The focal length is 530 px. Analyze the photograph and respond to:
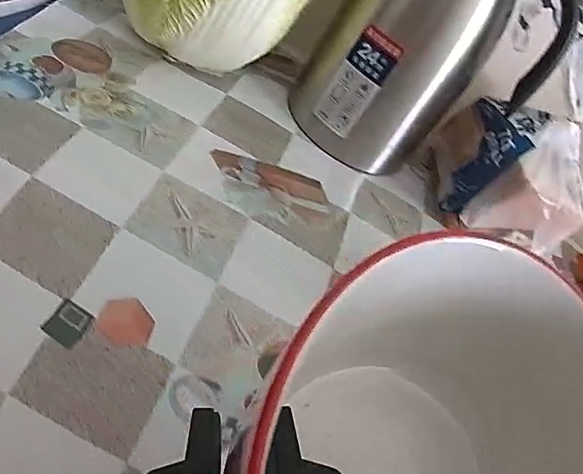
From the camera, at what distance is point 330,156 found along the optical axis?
1.497ft

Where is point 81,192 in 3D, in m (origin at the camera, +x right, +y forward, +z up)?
(-0.128, 0.306, 0.029)

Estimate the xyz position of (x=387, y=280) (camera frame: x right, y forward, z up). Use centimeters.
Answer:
(2.1, 11.4, -0.9)

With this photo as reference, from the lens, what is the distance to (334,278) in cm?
36.2

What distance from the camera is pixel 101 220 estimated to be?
11.83 inches

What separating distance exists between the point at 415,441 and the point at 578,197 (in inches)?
14.49

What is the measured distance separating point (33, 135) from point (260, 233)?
0.549 ft

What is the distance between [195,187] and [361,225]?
13.5cm

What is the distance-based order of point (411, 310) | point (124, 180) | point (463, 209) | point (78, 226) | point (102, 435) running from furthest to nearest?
1. point (463, 209)
2. point (124, 180)
3. point (78, 226)
4. point (102, 435)
5. point (411, 310)

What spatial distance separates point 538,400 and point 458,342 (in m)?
0.030

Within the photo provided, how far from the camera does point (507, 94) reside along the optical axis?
19.34 inches

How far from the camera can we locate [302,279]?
0.346 metres

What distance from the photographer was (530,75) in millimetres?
367

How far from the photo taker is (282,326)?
316 mm

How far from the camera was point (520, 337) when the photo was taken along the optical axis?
12.9 cm

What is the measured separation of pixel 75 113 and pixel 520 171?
34.4 centimetres

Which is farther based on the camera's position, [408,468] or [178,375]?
[178,375]

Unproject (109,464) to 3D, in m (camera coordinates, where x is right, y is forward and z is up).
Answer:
(-0.084, 0.219, -0.106)

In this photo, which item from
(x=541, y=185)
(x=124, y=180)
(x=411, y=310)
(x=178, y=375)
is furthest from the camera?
(x=541, y=185)

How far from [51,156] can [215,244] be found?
0.399 feet

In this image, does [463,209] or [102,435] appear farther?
[463,209]

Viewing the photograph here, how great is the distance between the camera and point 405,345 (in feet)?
0.452

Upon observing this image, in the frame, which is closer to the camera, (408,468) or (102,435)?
(408,468)
